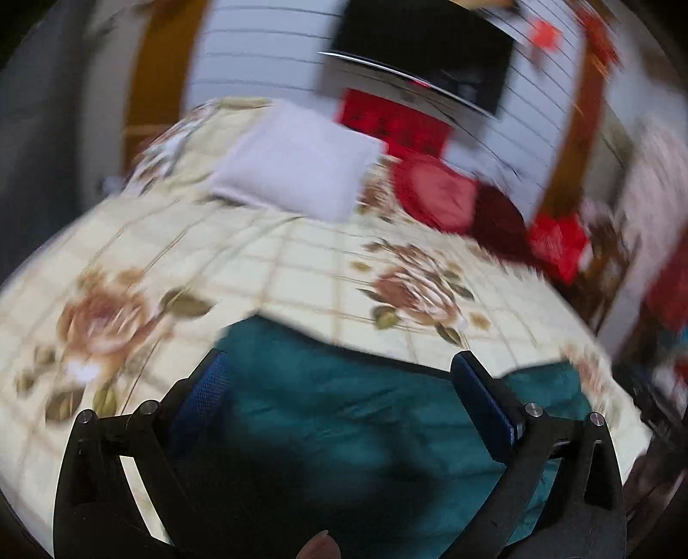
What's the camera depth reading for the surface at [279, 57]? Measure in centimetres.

72.7 centimeters.

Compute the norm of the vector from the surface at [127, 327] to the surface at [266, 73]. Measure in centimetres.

100.7 centimeters.

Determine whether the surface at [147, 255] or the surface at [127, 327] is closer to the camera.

The surface at [127, 327].

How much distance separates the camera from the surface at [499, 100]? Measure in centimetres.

74.8 centimeters.

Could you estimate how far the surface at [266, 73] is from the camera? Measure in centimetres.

76.2 centimeters.

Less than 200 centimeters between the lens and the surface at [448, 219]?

Yes.

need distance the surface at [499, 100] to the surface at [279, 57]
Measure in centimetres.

89.3 centimeters.

